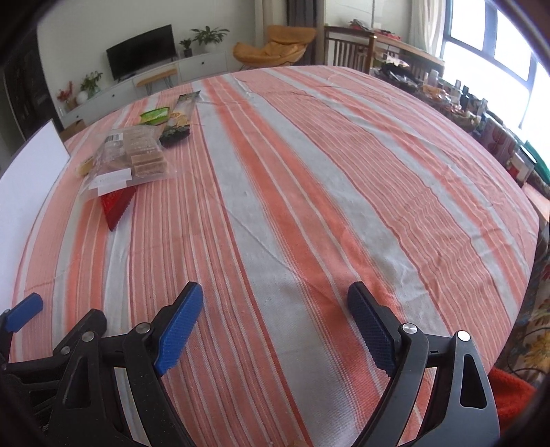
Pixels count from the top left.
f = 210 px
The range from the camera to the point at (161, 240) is 0.146 metres.
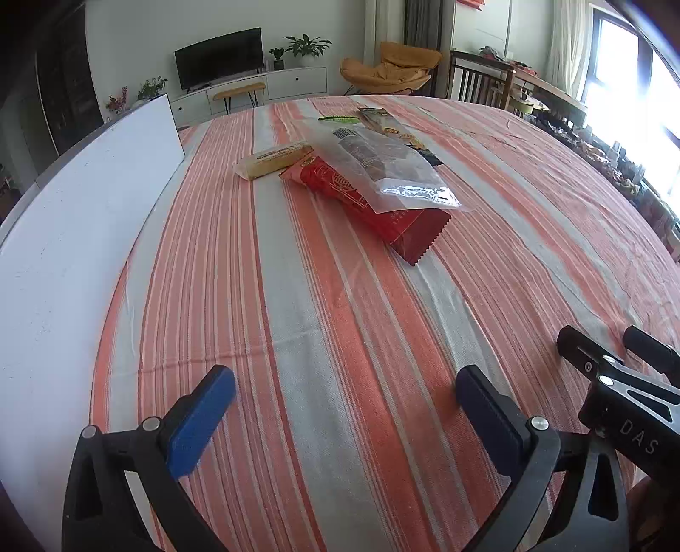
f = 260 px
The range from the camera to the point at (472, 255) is 0.160 metres.
